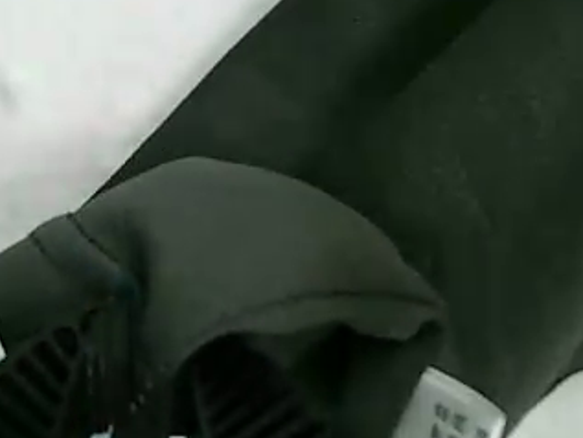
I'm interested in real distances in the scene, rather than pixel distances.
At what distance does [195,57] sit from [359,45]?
39 millimetres

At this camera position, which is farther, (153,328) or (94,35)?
(94,35)

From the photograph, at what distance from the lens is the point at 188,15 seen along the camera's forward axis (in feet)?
0.60

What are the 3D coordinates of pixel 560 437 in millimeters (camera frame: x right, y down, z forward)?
(51, 42, 169)

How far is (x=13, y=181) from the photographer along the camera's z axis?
0.617 feet

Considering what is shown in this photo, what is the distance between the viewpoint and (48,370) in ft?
0.35

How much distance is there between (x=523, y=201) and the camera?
146 millimetres

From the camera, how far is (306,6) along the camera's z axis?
0.552 feet

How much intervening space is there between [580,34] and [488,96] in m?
0.02

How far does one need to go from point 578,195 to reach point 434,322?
3.2 cm

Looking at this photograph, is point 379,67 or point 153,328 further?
point 379,67

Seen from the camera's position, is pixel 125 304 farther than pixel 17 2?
No

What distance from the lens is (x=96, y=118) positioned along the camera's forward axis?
186 mm

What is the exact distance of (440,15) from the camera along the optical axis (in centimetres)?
16.2

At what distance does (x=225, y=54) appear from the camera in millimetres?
182

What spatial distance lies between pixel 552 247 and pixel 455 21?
47 mm

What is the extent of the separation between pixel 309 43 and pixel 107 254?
0.205 ft

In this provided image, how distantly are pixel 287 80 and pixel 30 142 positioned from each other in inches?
2.55

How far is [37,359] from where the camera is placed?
0.11 m

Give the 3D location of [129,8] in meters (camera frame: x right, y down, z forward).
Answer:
(-0.037, -0.048, 0.186)

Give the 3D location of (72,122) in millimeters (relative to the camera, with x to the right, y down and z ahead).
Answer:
(-50, -22, 187)
